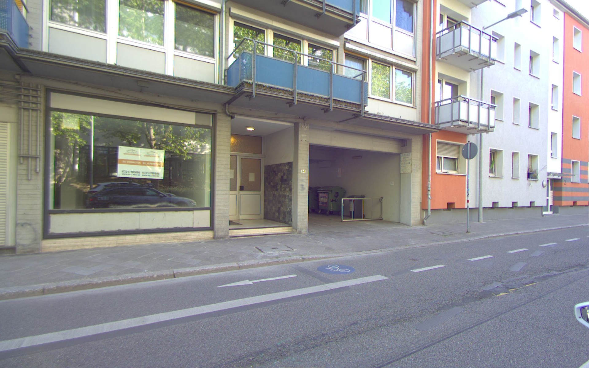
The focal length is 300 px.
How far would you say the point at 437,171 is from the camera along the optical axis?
12705mm

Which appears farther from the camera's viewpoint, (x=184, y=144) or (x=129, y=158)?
(x=184, y=144)

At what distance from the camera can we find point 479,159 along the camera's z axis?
1390 cm

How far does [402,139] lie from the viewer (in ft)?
41.2

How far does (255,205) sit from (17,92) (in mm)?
7189

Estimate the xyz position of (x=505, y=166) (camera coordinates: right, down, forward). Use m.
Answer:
(10.75, -1.00, 15.53)

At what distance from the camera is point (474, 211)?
14464mm

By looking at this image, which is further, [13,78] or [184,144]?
[184,144]

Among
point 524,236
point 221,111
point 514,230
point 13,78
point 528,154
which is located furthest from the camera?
point 528,154

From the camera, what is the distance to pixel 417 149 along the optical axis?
12.3m

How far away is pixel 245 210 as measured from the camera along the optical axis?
36.9 feet

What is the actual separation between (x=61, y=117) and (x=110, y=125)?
1598mm

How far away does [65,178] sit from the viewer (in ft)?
35.2

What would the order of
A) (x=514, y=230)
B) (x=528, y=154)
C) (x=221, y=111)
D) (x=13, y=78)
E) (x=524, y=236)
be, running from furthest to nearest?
(x=528, y=154)
(x=514, y=230)
(x=524, y=236)
(x=221, y=111)
(x=13, y=78)

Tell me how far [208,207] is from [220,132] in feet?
6.56

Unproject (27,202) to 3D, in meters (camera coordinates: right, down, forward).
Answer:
(-5.54, 0.32, 6.21)

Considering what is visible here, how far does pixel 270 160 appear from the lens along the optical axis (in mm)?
10952

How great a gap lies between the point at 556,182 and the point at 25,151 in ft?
82.5

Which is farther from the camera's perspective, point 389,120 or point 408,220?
point 408,220

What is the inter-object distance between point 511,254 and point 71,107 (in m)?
10.7

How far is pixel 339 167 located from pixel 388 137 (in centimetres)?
428

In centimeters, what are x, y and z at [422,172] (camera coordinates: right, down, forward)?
(512, -55, 1231)

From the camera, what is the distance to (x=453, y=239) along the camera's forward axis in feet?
31.6
